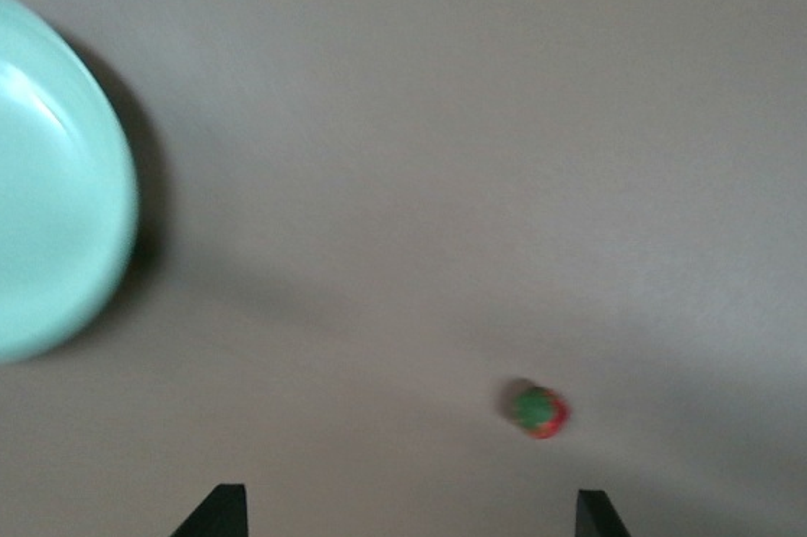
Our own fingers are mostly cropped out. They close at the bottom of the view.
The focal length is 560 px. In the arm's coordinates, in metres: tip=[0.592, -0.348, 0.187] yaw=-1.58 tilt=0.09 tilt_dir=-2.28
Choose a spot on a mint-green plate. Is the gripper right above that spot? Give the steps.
Mint-green plate: at (59, 212)
Going straight down, the gripper lands at: (410, 366)
Gap right in the image ≈ -0.196 m
Gap up in the image ≈ 0.097 m
Image right, in the arm's axes = (cos(yaw), sin(yaw)) = (cos(-1.58), sin(-1.58)) = (-0.009, -1.000)
Image up, in the arm's axes = (-sin(yaw), cos(yaw)) = (1.000, -0.009)
Move = gap right · image right + gap up · image up = -0.196 · (-0.009, -1.000) + 0.097 · (1.000, -0.009) = (0.099, 0.195) m
Target = tip + move = (0.592, -0.348) + (0.099, 0.195) = (0.691, -0.153) m
Length of the move = √(0.099² + 0.195²) = 0.219 m
Lined up (within 0.02 m)? 0.219 ≥ 0.02, so no
